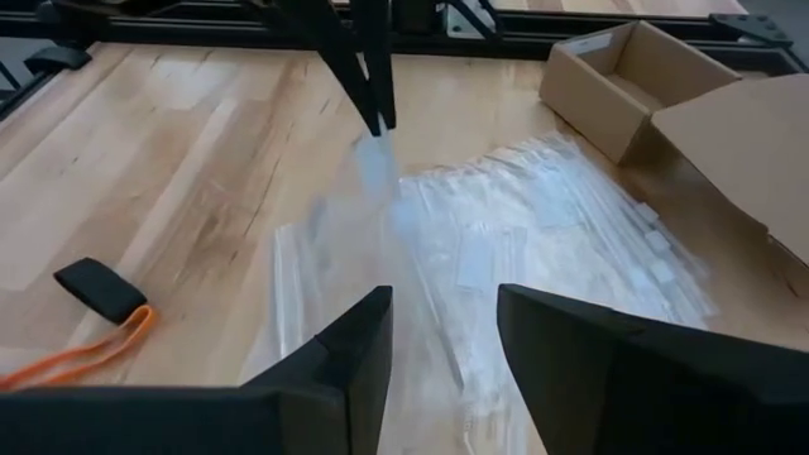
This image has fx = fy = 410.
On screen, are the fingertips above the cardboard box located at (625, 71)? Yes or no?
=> No.
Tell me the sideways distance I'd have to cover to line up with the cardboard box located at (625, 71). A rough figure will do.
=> Best guess: 0.20 meters to the right.
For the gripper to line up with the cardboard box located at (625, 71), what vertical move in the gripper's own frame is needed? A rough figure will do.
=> Estimate: 0.06 meters up.
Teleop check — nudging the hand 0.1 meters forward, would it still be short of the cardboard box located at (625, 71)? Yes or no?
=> yes
